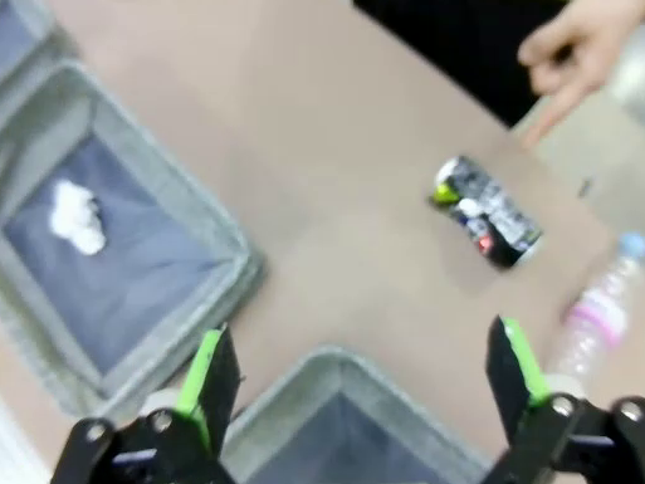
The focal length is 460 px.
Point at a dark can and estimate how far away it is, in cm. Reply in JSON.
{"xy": [488, 220], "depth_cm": 39.8}
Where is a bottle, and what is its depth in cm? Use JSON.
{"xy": [592, 317], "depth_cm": 36.5}
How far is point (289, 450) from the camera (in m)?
0.360
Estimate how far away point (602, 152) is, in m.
1.516
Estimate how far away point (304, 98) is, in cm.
47.5
